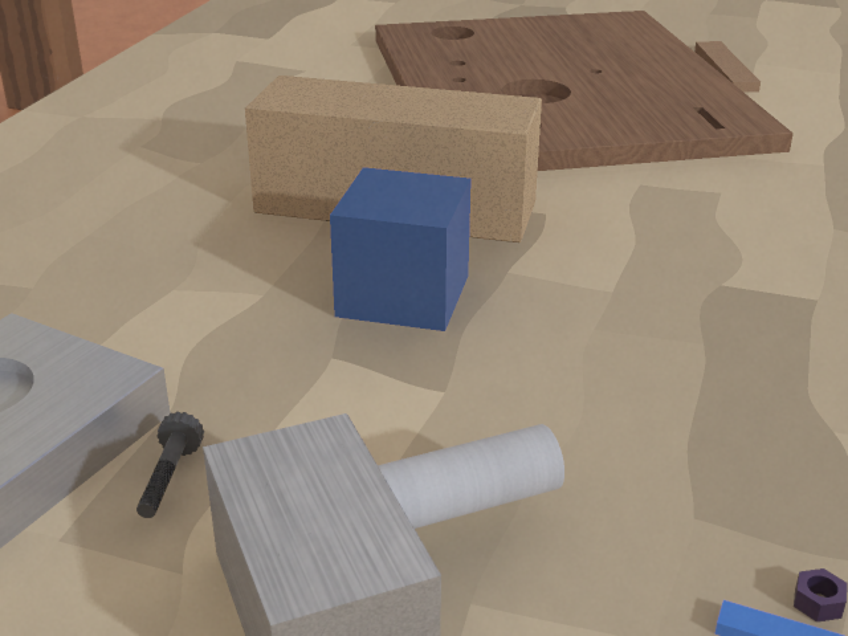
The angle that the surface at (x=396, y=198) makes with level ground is 0°.
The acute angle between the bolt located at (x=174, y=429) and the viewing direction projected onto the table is 5°.
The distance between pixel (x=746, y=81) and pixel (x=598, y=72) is 8.6cm.
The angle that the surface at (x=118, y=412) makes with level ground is 90°.
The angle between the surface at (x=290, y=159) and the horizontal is 90°.
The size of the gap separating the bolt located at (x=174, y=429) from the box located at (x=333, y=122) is 16.7cm.
